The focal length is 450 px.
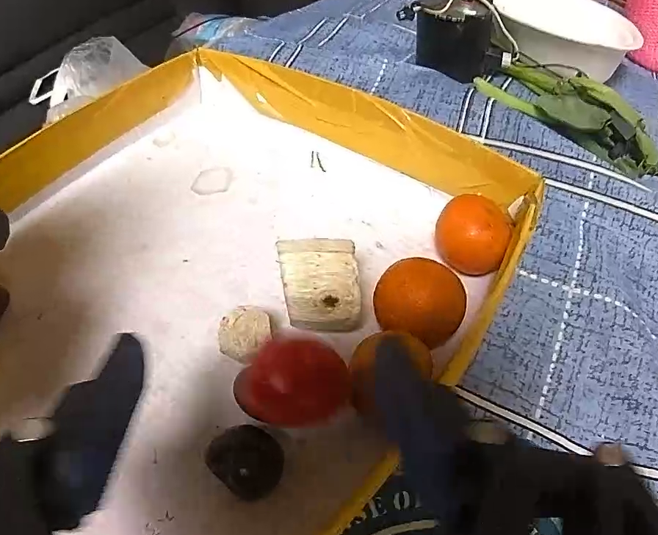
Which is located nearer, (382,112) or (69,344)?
(69,344)

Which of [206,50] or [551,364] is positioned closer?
[551,364]

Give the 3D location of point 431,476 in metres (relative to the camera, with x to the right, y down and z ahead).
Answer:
(0.021, 0.040, 0.079)

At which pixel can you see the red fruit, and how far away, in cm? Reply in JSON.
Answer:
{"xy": [292, 381], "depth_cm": 14.9}

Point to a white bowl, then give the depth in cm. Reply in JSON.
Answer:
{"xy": [563, 25], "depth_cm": 33.1}

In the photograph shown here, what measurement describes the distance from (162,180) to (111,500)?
0.561ft

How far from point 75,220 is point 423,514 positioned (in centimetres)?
21.8

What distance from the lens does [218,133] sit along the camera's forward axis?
264 millimetres

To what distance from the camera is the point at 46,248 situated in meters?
0.202

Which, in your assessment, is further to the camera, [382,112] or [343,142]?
[343,142]

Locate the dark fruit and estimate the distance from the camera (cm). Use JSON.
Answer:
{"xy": [244, 460], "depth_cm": 13.2}

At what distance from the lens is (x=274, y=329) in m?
0.181

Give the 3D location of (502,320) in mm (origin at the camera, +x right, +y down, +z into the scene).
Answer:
(76, 24, 187)

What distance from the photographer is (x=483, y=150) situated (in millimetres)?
195

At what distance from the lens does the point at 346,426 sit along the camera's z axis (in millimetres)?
156

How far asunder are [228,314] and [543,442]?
0.133 metres

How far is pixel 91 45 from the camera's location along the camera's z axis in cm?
60.6

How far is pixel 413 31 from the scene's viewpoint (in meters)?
0.357

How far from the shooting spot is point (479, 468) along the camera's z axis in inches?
2.91

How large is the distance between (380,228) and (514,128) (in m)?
0.116
